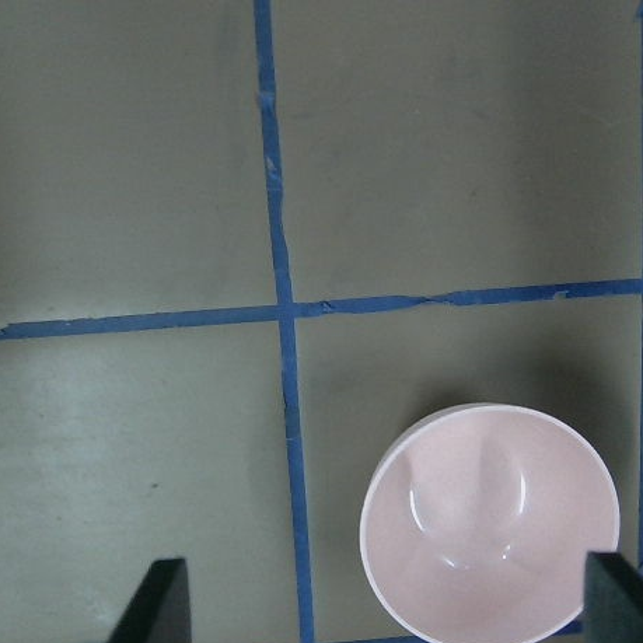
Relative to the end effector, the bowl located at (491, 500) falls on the right.
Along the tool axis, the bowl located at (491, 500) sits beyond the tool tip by 26.8 centimetres.
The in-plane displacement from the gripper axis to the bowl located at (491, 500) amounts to 9.2 centimetres to the right and 7.7 centimetres down.
